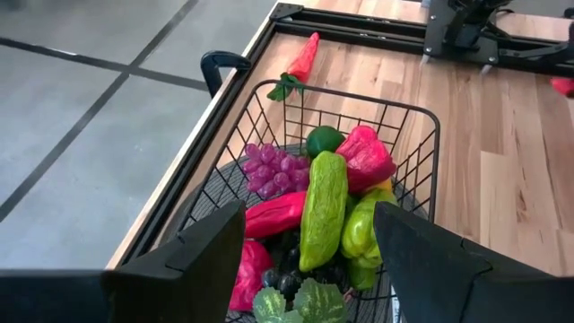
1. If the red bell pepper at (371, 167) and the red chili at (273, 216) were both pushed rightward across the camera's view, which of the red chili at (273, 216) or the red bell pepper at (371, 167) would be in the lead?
The red bell pepper.
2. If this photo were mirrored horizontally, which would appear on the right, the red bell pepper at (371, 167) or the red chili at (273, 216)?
The red chili.
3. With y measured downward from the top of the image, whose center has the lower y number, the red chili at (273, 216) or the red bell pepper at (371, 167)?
The red bell pepper.
